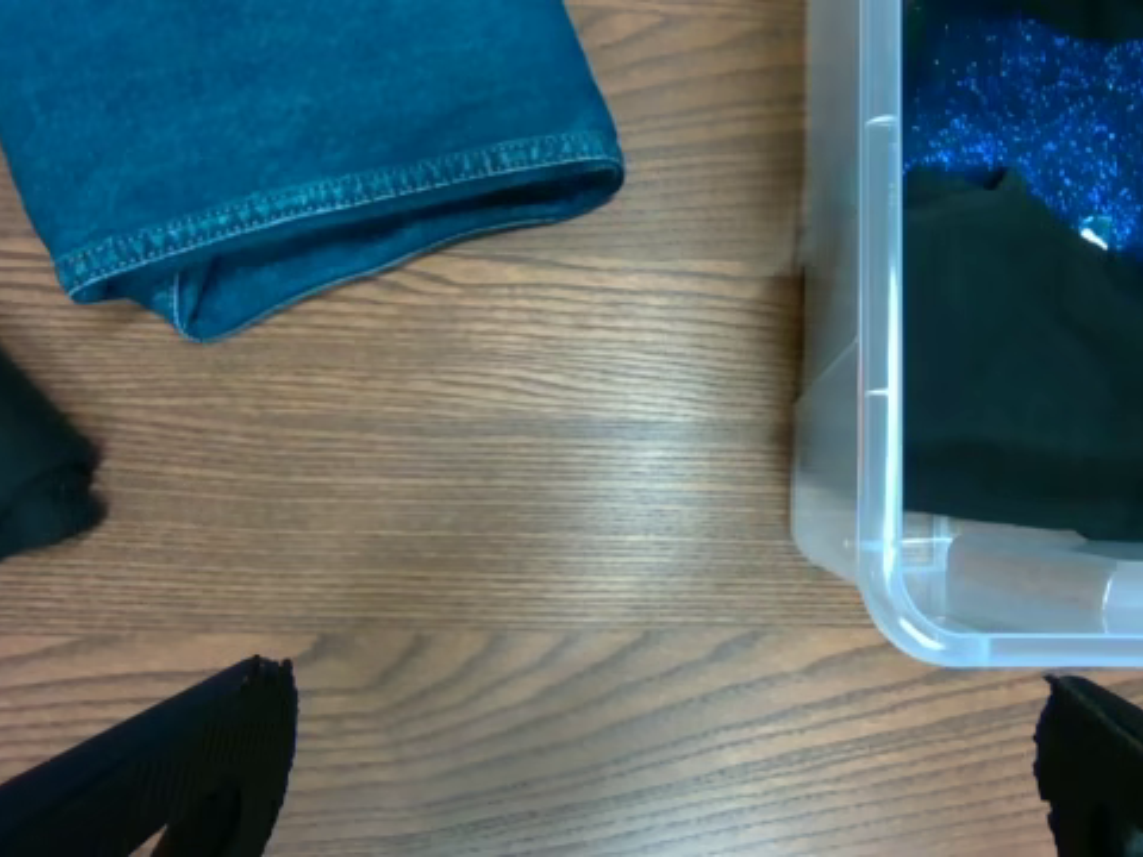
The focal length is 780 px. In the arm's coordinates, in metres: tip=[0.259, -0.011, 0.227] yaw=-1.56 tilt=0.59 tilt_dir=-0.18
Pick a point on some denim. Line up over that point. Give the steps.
Denim: at (260, 144)
Spot straight below the gripper: (587, 578)
Error right in the image ≈ -0.125 m
Error up in the image ≈ 0.158 m
Image right, in the arm's axes = (cos(yaw), sin(yaw)) = (cos(-1.56), sin(-1.56)) = (0.011, -1.000)
Image up, in the arm's axes = (-sin(yaw), cos(yaw)) = (1.000, 0.011)
Move = error right * image right + error up * image up = -0.125 * (0.011, -1.000) + 0.158 * (1.000, 0.011) = (0.157, 0.127) m
Goal = tip + move = (0.259, -0.011) + (0.157, 0.127) = (0.416, 0.116) m
Distance to move = sqrt(0.157^2 + 0.127^2) = 0.202 m
Lined up to begin with (within 0.02 m)? 0.202 >= 0.02, so no
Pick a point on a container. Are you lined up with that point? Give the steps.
Container: at (953, 584)
Spot straight below the gripper: (587, 578)
Error right in the image ≈ 0.163 m
Error up in the image ≈ -0.002 m
Image right, in the arm's axes = (cos(yaw), sin(yaw)) = (cos(-1.56), sin(-1.56)) = (0.011, -1.000)
Image up, in the arm's axes = (-sin(yaw), cos(yaw)) = (1.000, 0.011)
Move = error right * image right + error up * image up = 0.163 * (0.011, -1.000) + (-0.002) * (1.000, 0.011) = (0.000, -0.163) m
Goal = tip + move = (0.259, -0.011) + (0.000, -0.163) = (0.259, -0.174) m
Distance to move = sqrt(0.000^2 + (-0.163)^2) = 0.163 m
Lined up (within 0.02 m)? 0.163 >= 0.02, so no
